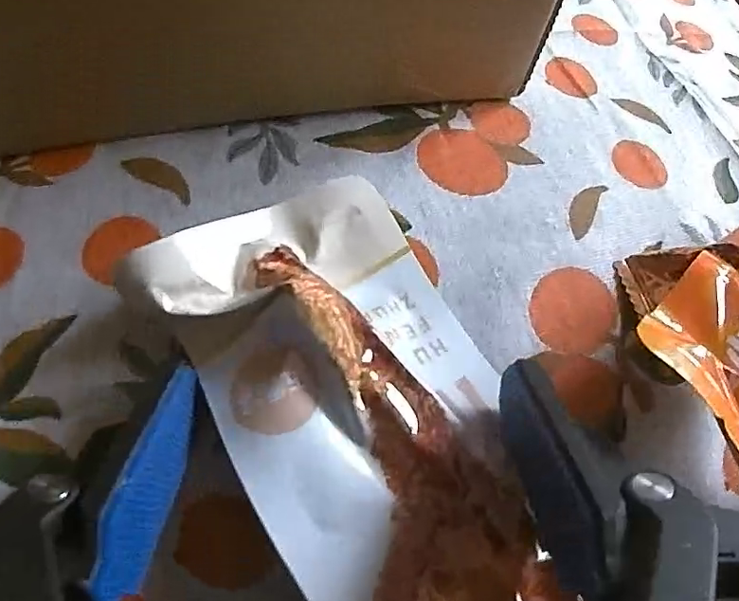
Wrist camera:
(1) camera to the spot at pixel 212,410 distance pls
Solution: roughly 11.3 centimeters
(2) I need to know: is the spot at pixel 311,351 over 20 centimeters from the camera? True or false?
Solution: false
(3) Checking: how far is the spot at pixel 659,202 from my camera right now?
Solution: roughly 16.5 centimeters
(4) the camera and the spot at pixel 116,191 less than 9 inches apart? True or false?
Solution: true
